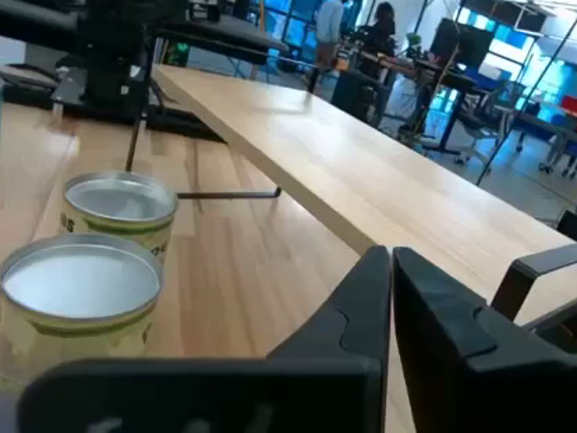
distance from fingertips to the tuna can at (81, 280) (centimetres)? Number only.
17.1

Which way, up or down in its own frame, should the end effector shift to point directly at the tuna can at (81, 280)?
down

